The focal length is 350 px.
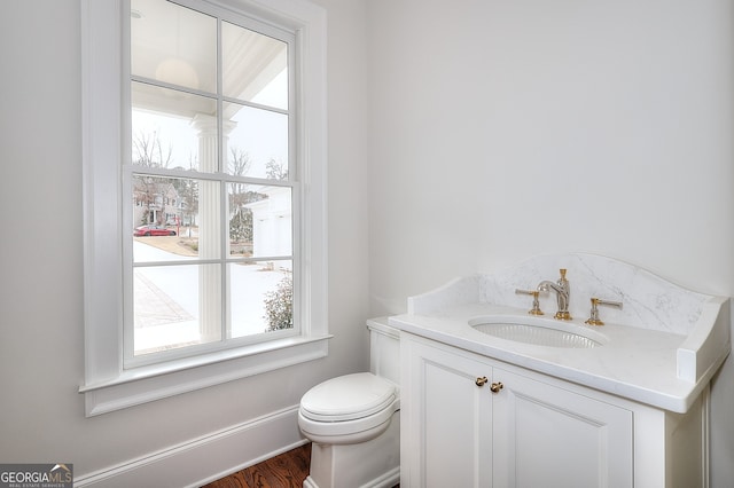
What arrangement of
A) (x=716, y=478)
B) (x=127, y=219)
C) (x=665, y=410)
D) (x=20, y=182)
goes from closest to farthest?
(x=665, y=410) → (x=716, y=478) → (x=20, y=182) → (x=127, y=219)

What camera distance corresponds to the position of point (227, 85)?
1.81 meters

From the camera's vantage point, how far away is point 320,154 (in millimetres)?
2039

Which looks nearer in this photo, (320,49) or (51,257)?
(51,257)

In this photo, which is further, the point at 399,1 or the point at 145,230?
the point at 399,1

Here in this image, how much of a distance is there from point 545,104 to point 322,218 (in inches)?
49.3

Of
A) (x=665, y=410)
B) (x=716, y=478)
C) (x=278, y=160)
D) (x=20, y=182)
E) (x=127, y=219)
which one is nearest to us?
(x=665, y=410)

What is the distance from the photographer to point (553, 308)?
139cm

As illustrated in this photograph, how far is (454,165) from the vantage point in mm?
1753

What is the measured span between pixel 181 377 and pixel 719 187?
213 cm

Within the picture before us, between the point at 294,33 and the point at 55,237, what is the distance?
159 centimetres

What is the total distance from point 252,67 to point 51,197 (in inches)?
45.2

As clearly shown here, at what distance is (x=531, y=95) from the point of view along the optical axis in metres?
1.45

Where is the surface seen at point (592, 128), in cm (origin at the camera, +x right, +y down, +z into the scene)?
(83, -43, 128)

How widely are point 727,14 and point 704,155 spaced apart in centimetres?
41

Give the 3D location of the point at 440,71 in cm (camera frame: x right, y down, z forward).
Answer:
(39, -90, 180)

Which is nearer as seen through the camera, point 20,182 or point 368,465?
point 20,182

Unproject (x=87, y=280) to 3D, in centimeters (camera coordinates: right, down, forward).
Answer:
(-112, 14, 138)

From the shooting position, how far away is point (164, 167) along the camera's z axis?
162 cm

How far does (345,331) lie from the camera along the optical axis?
2.18m

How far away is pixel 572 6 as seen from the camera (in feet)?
4.34

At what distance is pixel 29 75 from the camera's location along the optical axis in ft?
4.23

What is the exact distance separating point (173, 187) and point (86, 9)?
74 centimetres
